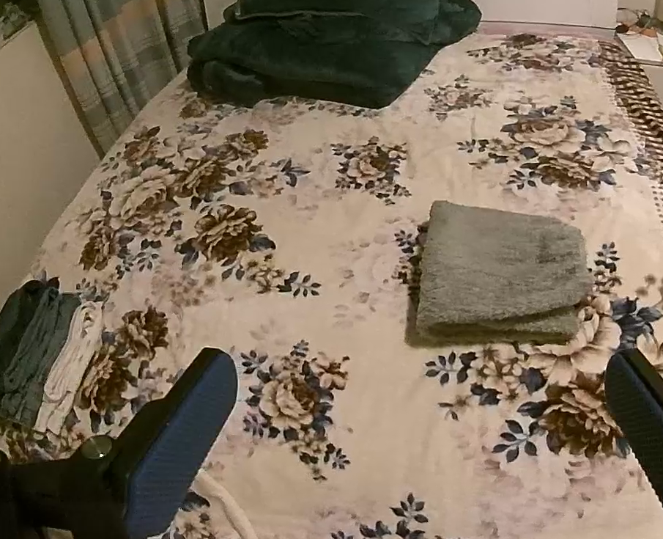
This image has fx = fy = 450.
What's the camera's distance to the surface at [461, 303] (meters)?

roughly 0.686 meters

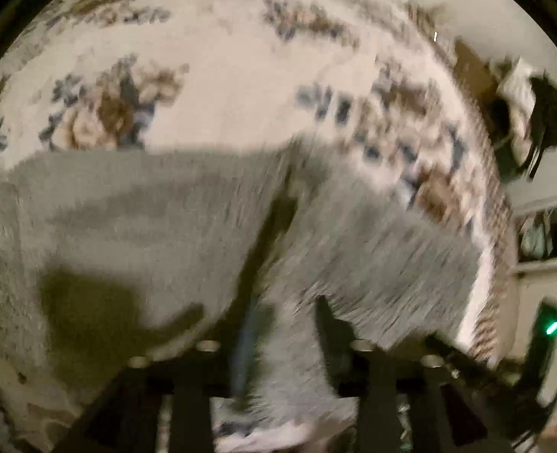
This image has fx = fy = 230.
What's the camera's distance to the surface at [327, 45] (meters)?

roughly 0.296 meters

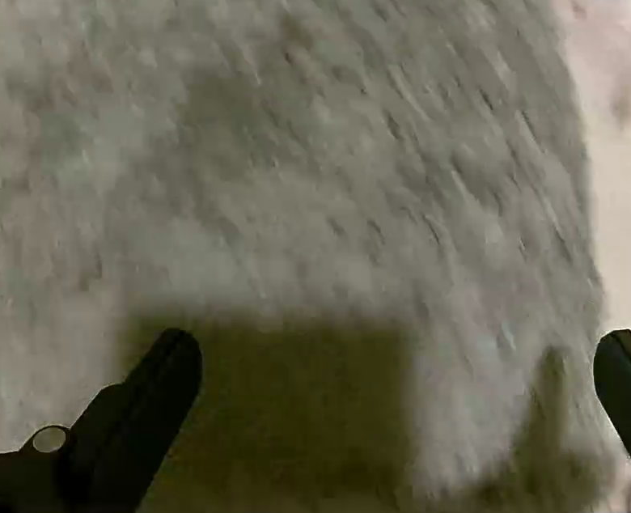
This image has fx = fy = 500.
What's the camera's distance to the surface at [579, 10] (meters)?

roughly 0.160 meters

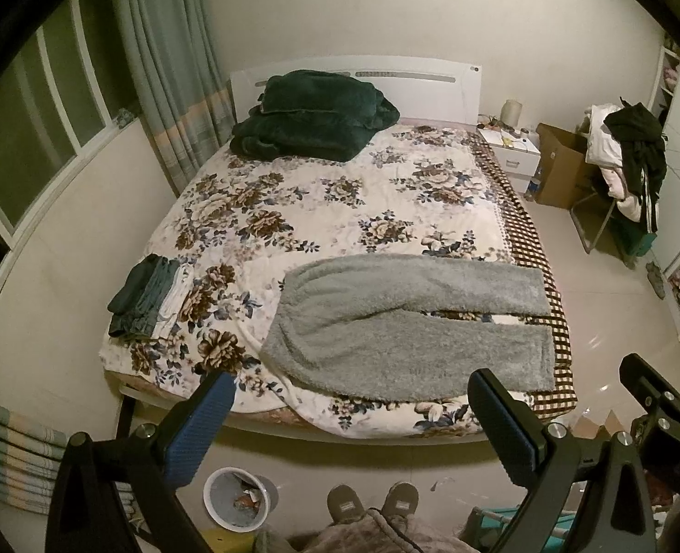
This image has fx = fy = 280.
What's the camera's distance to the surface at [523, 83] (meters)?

roughly 1.406 meters

